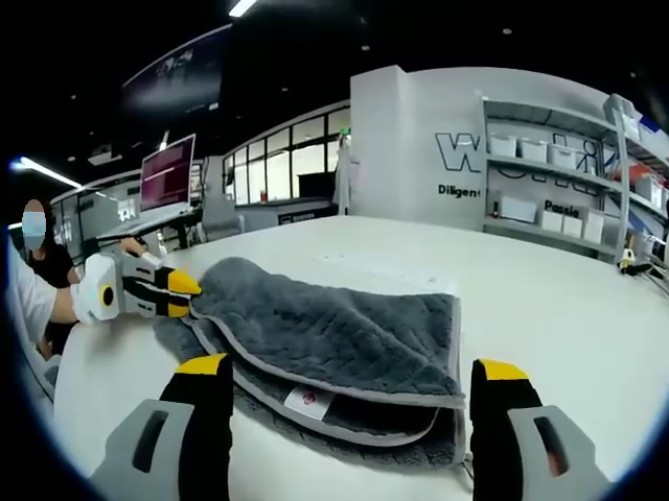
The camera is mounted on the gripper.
From the camera, how far is the spot at (455, 98)? 187 centimeters
I want to know how far the spot at (260, 352) is from the camera. 16 centimeters
Tell me how far into the scene the spot at (372, 153) sits, measured from the camera. 256 centimeters
